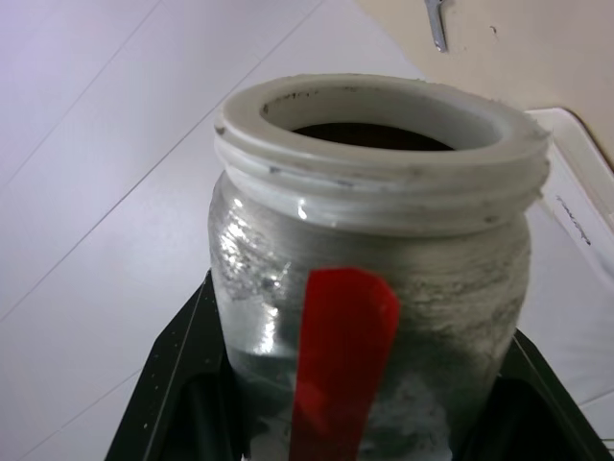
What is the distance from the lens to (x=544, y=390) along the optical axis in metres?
0.06

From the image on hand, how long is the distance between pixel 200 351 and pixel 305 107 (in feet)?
0.14

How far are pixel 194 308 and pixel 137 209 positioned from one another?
795 millimetres

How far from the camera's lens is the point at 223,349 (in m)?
0.06

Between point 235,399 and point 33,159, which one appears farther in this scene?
point 33,159

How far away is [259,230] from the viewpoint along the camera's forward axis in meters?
0.06

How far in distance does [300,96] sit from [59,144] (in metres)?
0.94

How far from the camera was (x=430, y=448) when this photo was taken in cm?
6.1

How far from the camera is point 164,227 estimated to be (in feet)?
2.56

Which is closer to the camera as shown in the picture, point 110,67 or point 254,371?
point 254,371

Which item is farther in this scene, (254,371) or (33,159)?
(33,159)

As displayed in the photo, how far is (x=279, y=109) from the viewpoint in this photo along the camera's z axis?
2.44 inches

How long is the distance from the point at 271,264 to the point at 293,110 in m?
0.03

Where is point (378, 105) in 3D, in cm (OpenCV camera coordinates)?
(1.2, -2.1, 6.5)

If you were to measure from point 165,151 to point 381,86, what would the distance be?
766 mm

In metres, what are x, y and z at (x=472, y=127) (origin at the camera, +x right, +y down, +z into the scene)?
(0.027, -0.017, 0.061)

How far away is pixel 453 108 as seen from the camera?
0.06 m

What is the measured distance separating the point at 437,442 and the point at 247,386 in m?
0.03

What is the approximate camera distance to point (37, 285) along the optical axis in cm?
89.1

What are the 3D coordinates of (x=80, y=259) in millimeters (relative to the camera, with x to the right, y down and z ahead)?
(-508, 67, 847)

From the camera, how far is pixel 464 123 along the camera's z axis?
0.202 ft
